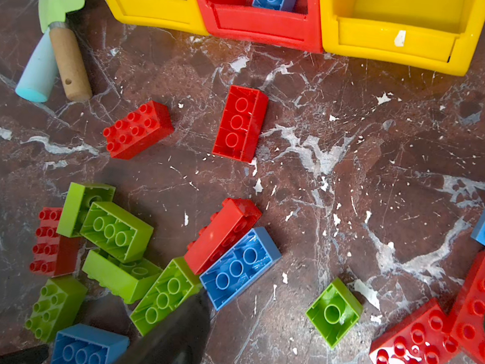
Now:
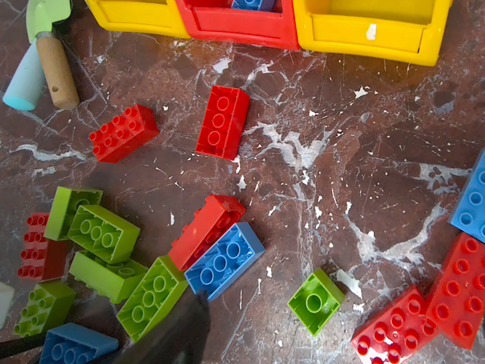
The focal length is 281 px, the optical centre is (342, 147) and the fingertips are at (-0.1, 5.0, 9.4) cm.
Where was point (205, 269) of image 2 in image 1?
[221, 273]
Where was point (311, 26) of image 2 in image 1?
[337, 29]
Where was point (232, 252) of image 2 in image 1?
[249, 257]
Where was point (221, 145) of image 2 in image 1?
[239, 148]
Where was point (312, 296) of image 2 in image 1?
[330, 307]
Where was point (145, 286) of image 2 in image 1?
[159, 288]
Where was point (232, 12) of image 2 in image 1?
[254, 10]
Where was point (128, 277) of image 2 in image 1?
[142, 278]
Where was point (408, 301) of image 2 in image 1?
[430, 317]
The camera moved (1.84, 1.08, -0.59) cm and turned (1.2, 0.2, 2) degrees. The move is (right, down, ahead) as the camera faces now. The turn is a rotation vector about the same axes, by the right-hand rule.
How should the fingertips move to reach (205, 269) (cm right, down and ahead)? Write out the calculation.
In image 1: (221, 273)
Lens distortion: small
With the camera's turn undone = (221, 273) rotated by (-1.2, -0.2, -2) degrees = (223, 285)
Shift in x = 223 - 205 = 18 px
Pixels from centre = 223 - 342 = -119 px
Depth = (focal length * move right - pixels from centre * move ahead) / shift = (281 * 1.84 - (-119) * (-0.59)) / 18 = (517.04 - 70.21) / 18 = 446.83 / 18 = 24.8 cm
Right of the camera ~ -12.0 cm
Down from the camera ~ 10.1 cm
From the fingertips = (right, down, depth) - fingertips = (-12.0, 10.1, 24.8) - (-0.1, 5.0, 9.4) = (-11.9, 5.1, 15.4) cm
Would the fingertips close on that exact spot? no
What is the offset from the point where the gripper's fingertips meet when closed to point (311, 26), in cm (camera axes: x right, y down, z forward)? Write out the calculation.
In image 1: (337, 29)
Lens distortion: small
With the camera's turn undone = (337, 29) rotated by (-1.2, -0.2, -2) degrees = (332, 36)
Shift in x = 332 - 311 = 21 px
Pixels from centre = 332 - 342 = -10 px
Depth = (focal length * move right - pixels from centre * move ahead) / shift = (281 * 1.84 - (-10) * (-0.59)) / 21 = (517.04 - 5.9) / 21 = 511.14 / 21 = 24.3 cm
Right of the camera ~ -2.7 cm
Down from the camera ~ -9.8 cm
From the fingertips = (right, down, depth) - fingertips = (-2.7, -9.8, 24.3) - (-0.1, 5.0, 9.4) = (-2.6, -14.8, 14.9) cm
Would the fingertips close on that exact spot? no
